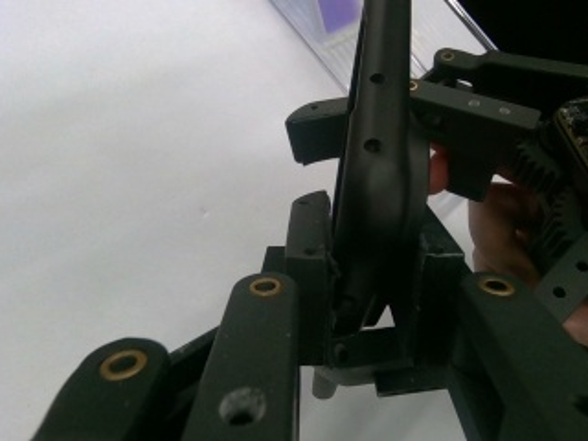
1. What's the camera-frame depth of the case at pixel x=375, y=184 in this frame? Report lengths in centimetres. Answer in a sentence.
The camera sees the case at pixel x=375, y=184 at a depth of 7.8 centimetres.
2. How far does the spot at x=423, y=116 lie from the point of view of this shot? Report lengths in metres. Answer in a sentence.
Looking through the camera, the spot at x=423, y=116 is about 0.145 metres away.
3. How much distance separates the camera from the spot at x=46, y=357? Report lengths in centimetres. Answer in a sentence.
The depth of the spot at x=46, y=357 is 20.1 centimetres.
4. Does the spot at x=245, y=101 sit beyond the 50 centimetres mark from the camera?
no
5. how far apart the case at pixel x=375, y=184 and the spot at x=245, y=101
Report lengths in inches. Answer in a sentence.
Between the case at pixel x=375, y=184 and the spot at x=245, y=101, the distance is 9.6 inches.
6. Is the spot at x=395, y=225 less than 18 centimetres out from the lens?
yes
